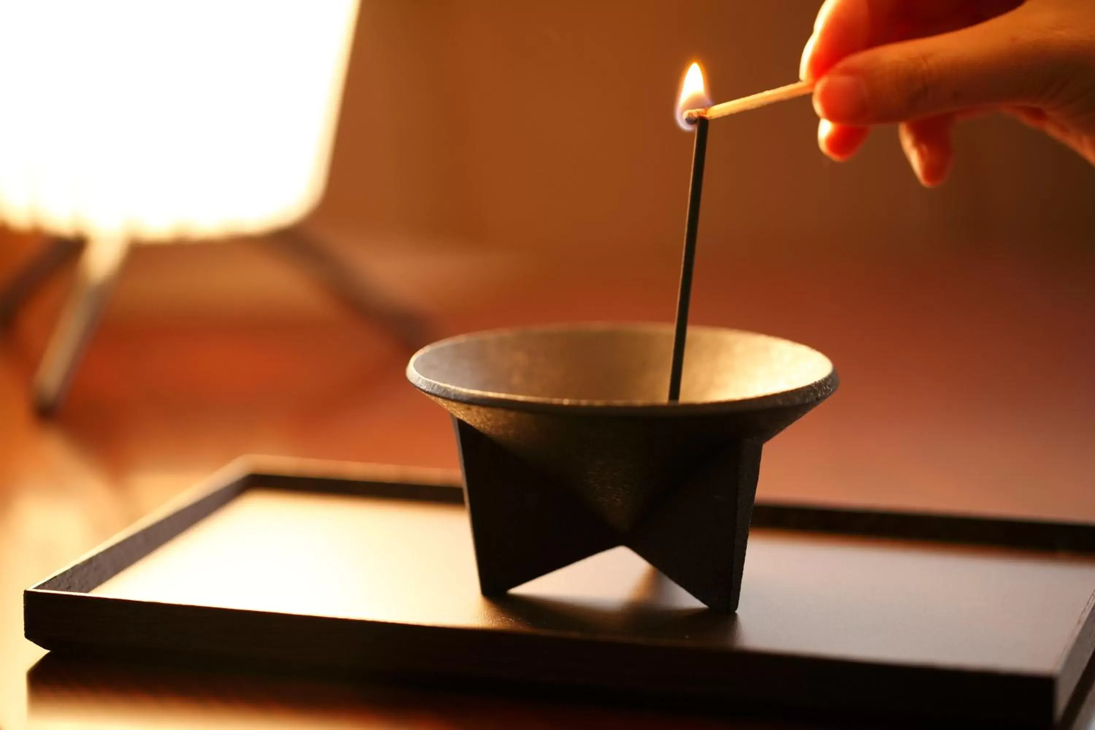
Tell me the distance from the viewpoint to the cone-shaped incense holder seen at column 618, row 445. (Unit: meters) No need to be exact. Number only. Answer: 0.42
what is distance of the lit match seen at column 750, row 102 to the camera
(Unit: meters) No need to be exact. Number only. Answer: 0.43
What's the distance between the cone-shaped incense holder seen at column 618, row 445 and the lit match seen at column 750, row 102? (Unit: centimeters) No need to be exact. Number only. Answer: 8
